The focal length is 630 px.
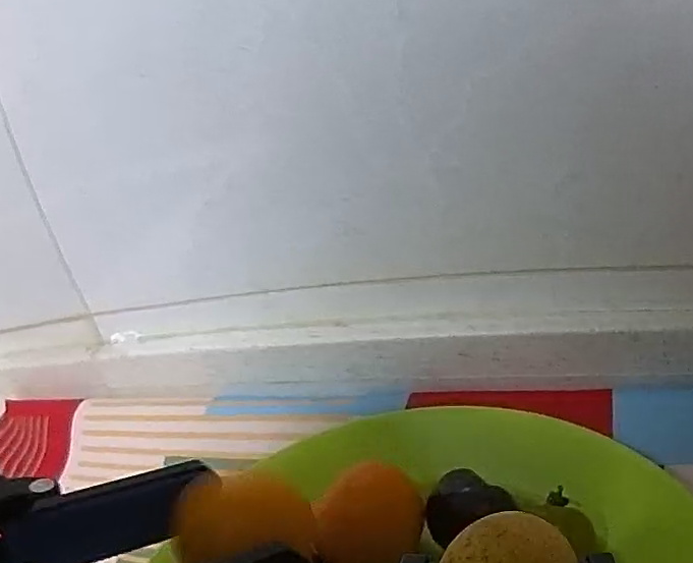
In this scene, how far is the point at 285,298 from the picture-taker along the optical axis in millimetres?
288

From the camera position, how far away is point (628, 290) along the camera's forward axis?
22.6 cm

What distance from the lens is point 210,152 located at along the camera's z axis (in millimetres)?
259

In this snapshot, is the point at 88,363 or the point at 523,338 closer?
the point at 523,338

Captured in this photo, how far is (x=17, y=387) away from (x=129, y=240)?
6.41 inches

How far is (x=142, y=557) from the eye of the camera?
0.822 ft

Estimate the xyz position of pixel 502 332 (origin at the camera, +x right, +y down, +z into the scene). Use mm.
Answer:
(61, 20, 242)

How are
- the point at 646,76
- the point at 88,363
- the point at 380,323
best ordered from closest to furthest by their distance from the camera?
1. the point at 646,76
2. the point at 380,323
3. the point at 88,363

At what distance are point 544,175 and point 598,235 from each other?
0.03 meters

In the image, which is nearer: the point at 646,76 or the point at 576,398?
the point at 646,76

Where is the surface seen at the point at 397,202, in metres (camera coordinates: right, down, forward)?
(0.019, -0.031, 0.244)

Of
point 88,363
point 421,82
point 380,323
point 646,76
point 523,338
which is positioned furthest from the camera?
point 88,363

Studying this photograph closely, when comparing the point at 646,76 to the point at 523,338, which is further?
the point at 523,338

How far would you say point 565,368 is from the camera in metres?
0.24

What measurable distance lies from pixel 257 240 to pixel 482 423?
12.5 centimetres

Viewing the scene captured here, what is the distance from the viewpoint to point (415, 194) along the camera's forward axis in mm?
240

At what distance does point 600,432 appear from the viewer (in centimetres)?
21.7

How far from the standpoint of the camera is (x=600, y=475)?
193 millimetres

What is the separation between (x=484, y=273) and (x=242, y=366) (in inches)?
4.87

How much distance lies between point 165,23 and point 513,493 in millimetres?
226

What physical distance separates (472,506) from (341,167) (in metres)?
0.14

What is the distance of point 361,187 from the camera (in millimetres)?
246

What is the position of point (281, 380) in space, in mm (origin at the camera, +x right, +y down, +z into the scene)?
(-31, 45, 292)
